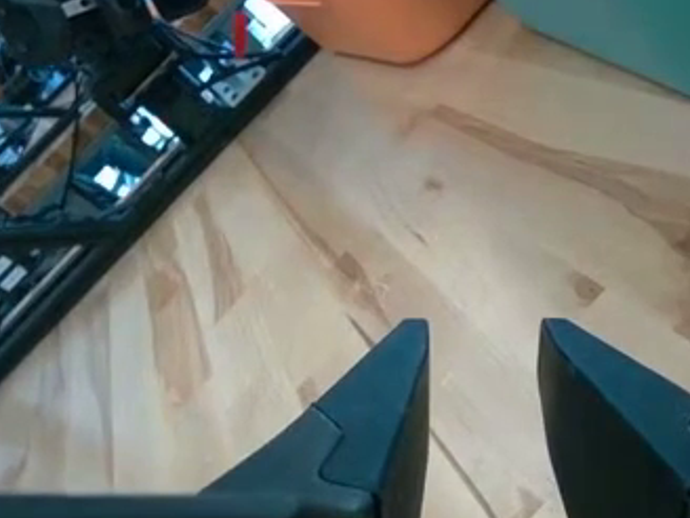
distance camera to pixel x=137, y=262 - 68.5 centimetres
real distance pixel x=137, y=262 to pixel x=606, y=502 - 64.8 centimetres
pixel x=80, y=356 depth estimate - 62.5 centimetres
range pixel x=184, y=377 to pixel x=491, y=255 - 23.4 centimetres
